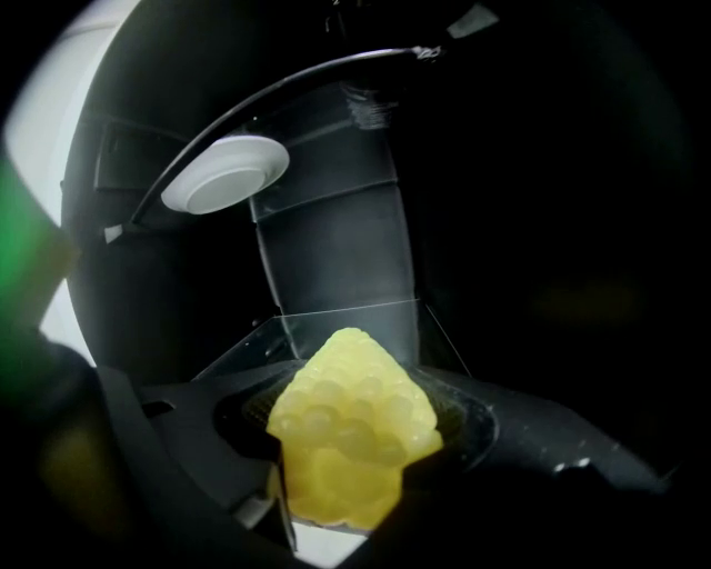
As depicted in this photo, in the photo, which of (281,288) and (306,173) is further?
(281,288)

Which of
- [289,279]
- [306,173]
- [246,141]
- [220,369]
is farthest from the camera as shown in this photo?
[289,279]

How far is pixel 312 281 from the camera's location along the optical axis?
309 millimetres

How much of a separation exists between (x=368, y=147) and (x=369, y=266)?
194 millimetres

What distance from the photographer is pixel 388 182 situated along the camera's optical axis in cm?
23.8

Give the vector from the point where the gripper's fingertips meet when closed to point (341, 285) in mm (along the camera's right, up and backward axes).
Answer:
(-21, 47, -195)

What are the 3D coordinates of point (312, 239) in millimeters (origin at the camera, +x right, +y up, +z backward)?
(-79, 75, -290)

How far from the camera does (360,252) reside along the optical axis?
282 mm

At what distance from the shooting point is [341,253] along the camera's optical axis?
288 millimetres

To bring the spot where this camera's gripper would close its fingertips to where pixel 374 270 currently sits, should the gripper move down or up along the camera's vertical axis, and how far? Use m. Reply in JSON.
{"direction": "up", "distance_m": 0.072}

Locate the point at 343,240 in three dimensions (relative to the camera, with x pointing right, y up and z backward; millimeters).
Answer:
(-23, 70, -281)

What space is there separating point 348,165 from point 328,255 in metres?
0.155

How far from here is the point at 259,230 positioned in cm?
30.3

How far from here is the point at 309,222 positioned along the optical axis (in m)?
0.282

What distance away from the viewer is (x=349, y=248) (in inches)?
11.15

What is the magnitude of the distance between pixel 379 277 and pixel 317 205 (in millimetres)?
165

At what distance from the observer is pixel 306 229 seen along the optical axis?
0.286 m

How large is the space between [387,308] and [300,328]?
179mm

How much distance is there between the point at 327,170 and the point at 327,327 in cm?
27.9

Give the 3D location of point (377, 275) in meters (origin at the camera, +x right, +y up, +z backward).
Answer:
(0.034, 0.011, -0.287)

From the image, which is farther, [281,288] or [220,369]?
[281,288]

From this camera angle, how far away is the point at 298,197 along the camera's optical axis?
26.7cm

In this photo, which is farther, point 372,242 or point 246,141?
point 372,242

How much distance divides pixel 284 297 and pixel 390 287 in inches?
8.35

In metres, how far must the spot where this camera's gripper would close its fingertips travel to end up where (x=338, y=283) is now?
0.203

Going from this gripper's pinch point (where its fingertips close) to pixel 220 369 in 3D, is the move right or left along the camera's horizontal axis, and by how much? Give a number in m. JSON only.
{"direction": "left", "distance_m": 0.202}

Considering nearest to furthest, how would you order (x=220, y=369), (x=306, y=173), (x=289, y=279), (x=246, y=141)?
(x=246, y=141)
(x=220, y=369)
(x=306, y=173)
(x=289, y=279)
